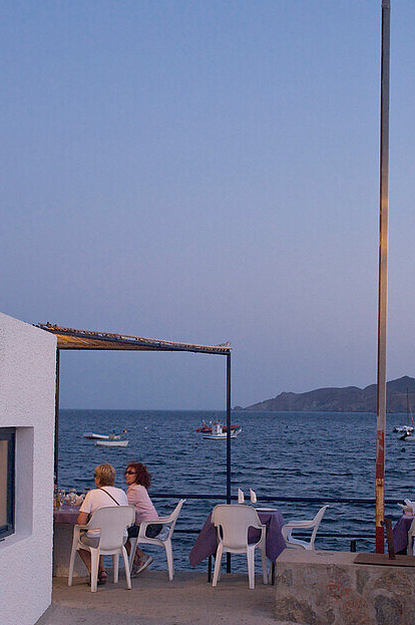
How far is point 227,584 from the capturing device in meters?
8.89

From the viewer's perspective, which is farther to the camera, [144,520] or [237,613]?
[144,520]

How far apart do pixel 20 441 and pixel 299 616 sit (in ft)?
8.48

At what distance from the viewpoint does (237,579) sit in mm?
9267

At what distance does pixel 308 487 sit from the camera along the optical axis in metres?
46.0

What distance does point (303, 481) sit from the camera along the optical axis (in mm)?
49131

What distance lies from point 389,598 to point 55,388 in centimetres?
358

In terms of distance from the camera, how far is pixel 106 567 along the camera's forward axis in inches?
410

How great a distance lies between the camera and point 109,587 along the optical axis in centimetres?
871

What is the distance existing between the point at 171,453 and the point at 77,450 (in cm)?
1204

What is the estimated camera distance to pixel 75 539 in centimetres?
883

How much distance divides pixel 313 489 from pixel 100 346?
3688 centimetres

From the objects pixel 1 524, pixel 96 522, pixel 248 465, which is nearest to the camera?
pixel 1 524

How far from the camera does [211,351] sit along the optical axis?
9784mm

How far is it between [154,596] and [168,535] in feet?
4.03

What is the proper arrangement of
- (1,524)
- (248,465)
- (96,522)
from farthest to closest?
(248,465) > (96,522) > (1,524)

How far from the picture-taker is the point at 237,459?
64.3m

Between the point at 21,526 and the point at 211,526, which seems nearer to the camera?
the point at 21,526

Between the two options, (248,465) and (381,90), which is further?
(248,465)

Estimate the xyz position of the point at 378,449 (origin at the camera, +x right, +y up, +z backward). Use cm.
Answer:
(164, -132, -836)

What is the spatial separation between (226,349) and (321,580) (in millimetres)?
3581

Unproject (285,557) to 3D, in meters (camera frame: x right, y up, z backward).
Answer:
(0.62, -1.97, -6.99)

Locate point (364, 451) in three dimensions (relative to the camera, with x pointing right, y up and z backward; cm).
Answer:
(1349, -1200, -7499)
